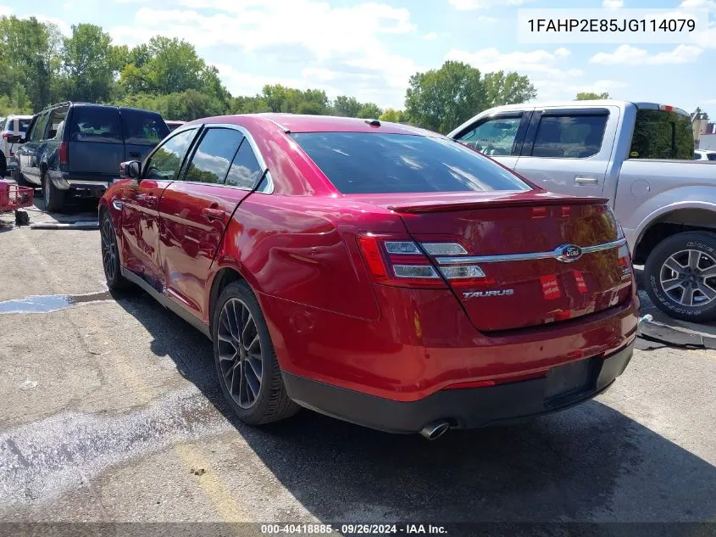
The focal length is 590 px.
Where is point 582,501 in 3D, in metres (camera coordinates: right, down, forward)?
(1.00, 1.04, 2.63)

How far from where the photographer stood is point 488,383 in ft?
7.81

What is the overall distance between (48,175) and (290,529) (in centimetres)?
1033

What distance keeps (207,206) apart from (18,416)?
1.56m

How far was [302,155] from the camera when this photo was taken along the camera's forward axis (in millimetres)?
3125

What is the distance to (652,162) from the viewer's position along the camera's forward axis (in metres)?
5.52

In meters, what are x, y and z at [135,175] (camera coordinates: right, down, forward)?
(-1.82, -0.76, 4.82)

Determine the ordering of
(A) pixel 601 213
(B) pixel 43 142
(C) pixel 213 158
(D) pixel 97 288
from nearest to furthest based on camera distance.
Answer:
(A) pixel 601 213 < (C) pixel 213 158 < (D) pixel 97 288 < (B) pixel 43 142

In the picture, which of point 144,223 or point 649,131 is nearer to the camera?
point 144,223

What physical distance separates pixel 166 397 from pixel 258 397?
2.81ft

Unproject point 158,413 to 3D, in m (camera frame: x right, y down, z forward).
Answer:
(-1.13, 0.82, 3.35)

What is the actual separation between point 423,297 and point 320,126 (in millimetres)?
1681

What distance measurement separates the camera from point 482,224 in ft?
7.92

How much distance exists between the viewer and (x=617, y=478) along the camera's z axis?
2.84 m

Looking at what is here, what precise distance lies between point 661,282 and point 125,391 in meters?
4.72

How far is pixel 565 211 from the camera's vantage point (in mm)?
2660

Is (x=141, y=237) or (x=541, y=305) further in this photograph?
(x=141, y=237)

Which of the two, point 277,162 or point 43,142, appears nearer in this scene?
point 277,162

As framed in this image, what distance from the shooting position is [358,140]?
3490mm

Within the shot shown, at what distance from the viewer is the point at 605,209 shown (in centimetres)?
293

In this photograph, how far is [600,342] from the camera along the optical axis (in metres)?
2.69

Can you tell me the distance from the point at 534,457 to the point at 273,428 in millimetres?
1371

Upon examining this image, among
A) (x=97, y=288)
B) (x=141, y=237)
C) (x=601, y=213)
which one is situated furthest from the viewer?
(x=97, y=288)
